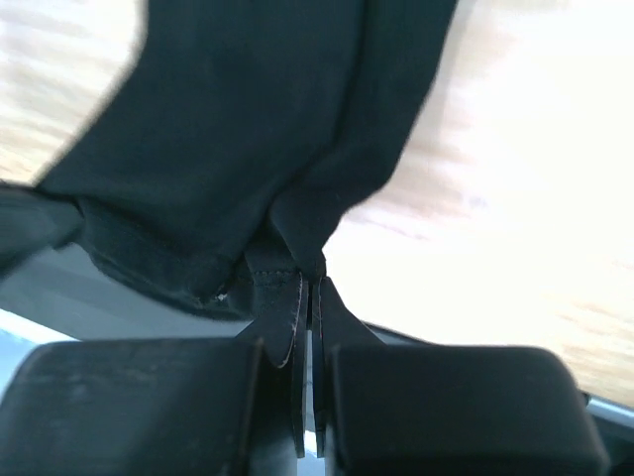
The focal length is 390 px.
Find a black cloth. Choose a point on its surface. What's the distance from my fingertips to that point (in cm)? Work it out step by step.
Where the fingertips would meet: at (311, 284), depth ~ 14.9 cm
Black cloth: at (261, 116), depth ~ 19.2 cm
Forward = object depth - fingertip depth = 19.2 - 14.9 = 4.3 cm
Right of the fingertips ~ -2.6 cm
Down from the fingertips ~ -7.8 cm
Distance = sqrt(forward**2 + right**2 + down**2) = sqrt(4.3**2 + (-2.6)**2 + (-7.8)**2) = 9.3 cm
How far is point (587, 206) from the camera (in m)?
0.18
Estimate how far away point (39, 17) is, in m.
0.22
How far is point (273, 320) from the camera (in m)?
0.10
